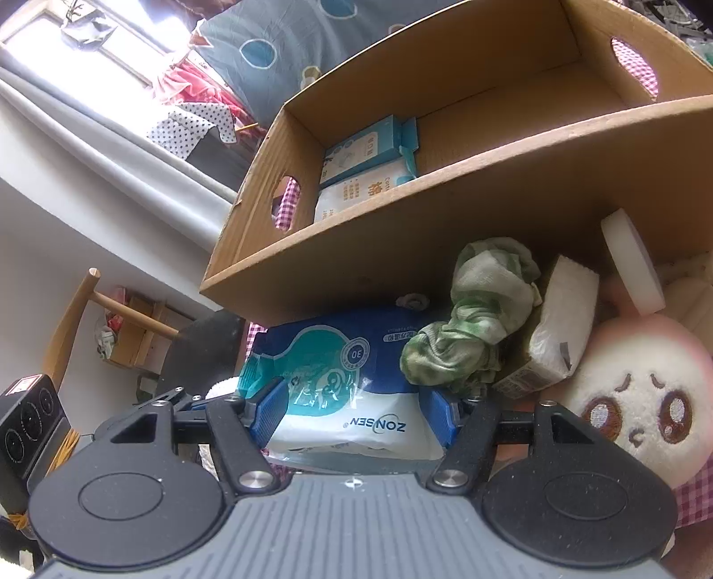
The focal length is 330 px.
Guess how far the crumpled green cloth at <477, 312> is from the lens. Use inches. 5.2
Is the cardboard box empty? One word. No
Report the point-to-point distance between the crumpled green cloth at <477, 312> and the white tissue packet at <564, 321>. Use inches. 1.5
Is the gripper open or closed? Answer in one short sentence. The gripper is open.
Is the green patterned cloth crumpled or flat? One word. Crumpled
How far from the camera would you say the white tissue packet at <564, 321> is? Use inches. 4.7
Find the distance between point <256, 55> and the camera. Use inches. 53.4
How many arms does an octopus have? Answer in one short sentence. An octopus has eight arms.
